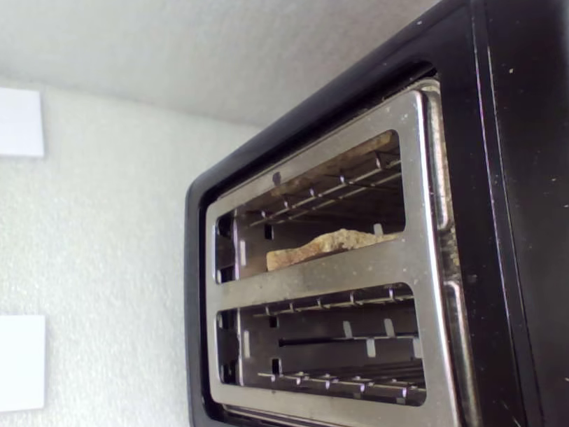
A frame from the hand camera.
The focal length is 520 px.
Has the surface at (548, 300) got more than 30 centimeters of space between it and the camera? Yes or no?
no
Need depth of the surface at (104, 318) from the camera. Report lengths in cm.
41.3
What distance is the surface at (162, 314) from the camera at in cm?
43.9
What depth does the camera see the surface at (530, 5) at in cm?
17.8
